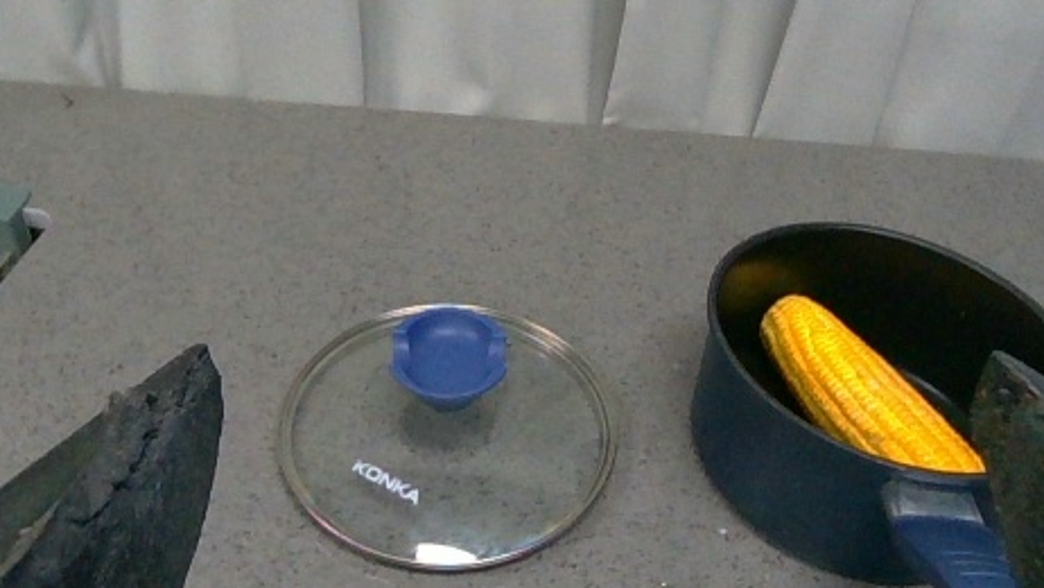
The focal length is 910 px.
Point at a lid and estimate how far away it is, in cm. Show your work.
Pixel: (446, 437)
Edges: (279, 437), (615, 437)
Span in pixels = 615 − 279 = 336 px
Actual span ≈ 16.9 cm
Distance = focal length × actual span / span in pixels = 910 × 16.9 / 336 = 45.8 cm
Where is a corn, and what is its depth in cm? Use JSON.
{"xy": [841, 381], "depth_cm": 42.3}
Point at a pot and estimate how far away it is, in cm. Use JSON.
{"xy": [866, 519], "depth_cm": 37.5}
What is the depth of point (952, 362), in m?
0.480
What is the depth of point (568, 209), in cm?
64.2
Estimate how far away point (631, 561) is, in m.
0.404
